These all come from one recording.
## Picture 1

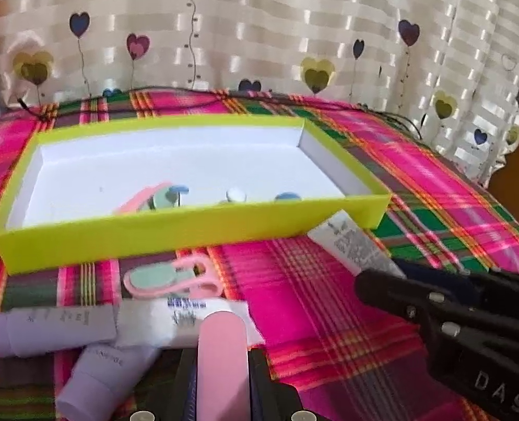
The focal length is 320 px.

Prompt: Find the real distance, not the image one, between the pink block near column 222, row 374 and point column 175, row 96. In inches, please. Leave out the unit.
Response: 17.9

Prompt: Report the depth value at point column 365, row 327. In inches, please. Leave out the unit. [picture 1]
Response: 6.9

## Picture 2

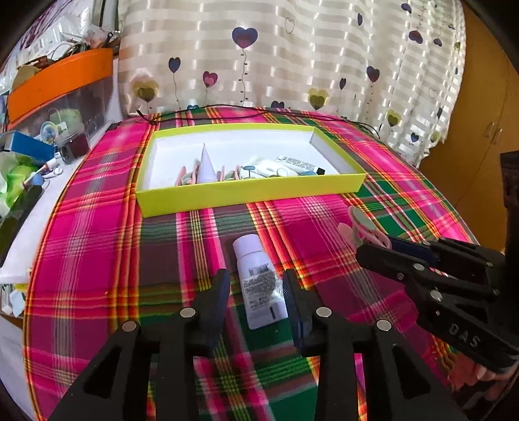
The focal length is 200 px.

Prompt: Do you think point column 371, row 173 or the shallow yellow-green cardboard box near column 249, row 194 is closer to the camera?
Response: shallow yellow-green cardboard box near column 249, row 194

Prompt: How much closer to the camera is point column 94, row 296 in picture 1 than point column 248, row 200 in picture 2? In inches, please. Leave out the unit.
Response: 2.2

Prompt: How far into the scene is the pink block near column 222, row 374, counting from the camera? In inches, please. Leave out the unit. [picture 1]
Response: 3.9

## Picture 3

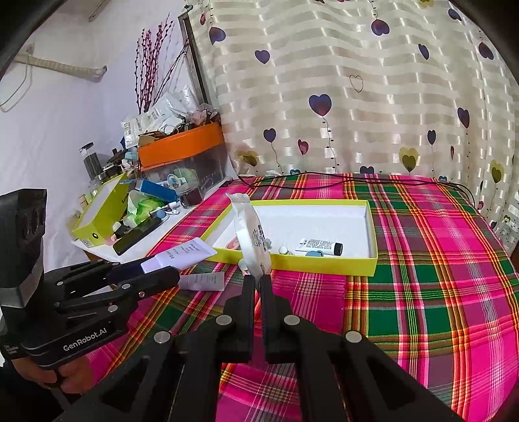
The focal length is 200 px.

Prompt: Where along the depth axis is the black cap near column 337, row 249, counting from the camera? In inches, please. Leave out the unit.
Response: 10.5

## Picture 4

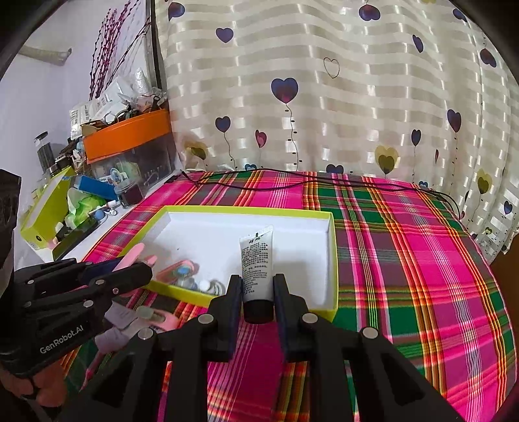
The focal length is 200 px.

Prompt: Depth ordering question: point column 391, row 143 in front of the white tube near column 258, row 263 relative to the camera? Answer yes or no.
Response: No

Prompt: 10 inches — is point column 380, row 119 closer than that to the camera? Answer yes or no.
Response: No

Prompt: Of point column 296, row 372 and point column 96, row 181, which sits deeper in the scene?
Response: point column 96, row 181

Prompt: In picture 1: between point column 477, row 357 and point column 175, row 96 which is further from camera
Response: point column 175, row 96

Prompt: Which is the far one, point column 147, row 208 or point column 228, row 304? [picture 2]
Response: point column 147, row 208

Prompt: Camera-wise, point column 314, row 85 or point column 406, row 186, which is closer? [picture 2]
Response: point column 406, row 186

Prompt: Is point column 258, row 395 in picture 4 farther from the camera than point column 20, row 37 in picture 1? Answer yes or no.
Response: No

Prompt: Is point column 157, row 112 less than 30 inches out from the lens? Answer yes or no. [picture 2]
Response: Yes

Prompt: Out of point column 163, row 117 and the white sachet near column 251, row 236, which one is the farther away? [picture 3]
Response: point column 163, row 117

